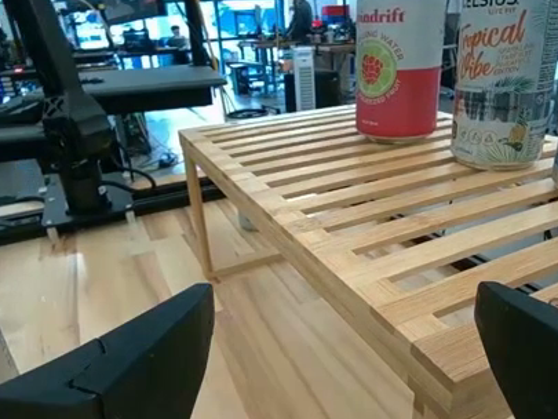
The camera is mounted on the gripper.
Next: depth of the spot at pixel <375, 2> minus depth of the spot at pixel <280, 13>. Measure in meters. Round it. -4.61 m.
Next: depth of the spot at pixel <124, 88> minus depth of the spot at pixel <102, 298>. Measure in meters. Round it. 0.57 m.
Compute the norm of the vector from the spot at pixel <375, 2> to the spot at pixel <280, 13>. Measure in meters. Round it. 5.02 m.
